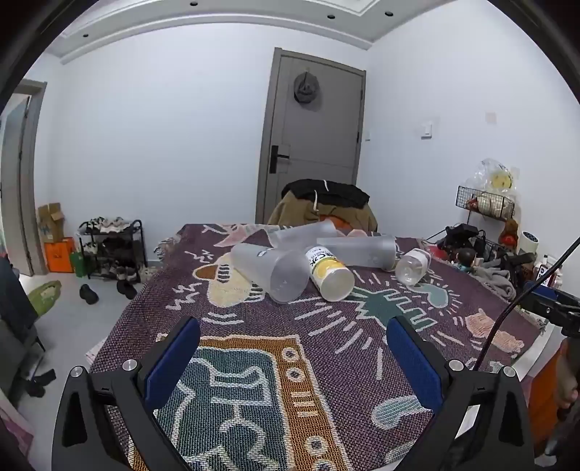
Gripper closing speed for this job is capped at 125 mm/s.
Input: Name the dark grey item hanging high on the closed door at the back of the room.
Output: a cap
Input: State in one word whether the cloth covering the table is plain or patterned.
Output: patterned
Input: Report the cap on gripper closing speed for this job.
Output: 125 mm/s
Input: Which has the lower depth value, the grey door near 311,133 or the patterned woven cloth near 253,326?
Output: the patterned woven cloth
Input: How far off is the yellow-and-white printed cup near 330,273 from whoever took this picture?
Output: 0.344 m
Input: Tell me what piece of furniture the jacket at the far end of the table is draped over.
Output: a chair
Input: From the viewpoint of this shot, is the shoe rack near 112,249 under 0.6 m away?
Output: nope
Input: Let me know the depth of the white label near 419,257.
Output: 0.440 m
